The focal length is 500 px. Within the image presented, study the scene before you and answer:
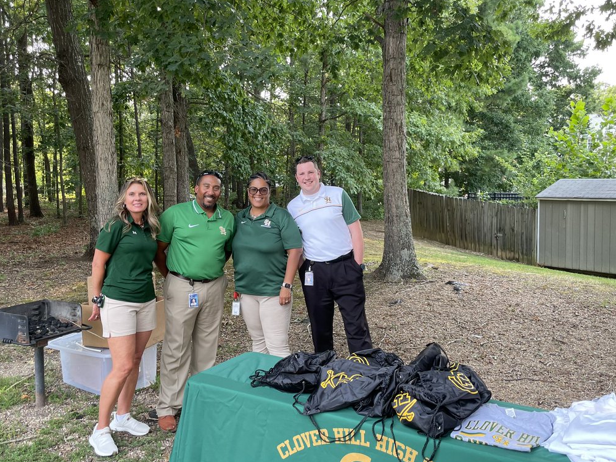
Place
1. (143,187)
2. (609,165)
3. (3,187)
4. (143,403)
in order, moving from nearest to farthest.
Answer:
(143,187) < (143,403) < (609,165) < (3,187)

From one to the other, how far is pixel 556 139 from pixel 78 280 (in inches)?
571

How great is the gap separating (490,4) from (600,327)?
580 inches

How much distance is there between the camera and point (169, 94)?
347 inches

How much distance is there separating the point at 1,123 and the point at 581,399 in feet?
56.9

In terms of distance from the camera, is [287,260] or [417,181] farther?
[417,181]

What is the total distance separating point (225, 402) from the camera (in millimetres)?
2474

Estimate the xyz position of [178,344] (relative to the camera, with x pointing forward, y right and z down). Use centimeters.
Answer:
(342, -88, 77)

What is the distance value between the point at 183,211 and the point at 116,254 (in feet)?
1.69

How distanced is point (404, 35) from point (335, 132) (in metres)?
7.67

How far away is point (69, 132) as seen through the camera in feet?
49.7

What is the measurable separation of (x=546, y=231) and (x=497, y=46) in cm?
645

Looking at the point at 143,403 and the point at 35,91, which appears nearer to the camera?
the point at 143,403

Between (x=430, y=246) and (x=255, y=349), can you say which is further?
(x=430, y=246)

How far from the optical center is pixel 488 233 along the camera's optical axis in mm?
14606

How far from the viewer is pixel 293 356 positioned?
2627 mm

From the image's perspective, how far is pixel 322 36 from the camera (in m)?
8.84

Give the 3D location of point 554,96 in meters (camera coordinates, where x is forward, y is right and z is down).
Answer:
(23.77, 11.67, -6.39)

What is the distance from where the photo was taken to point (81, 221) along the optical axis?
16.9 meters

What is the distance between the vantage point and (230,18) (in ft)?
16.4

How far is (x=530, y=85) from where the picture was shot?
79.1ft

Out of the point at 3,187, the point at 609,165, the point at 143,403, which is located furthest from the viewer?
the point at 3,187

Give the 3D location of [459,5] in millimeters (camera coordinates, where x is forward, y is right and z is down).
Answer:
(7367, 2244, -3347)
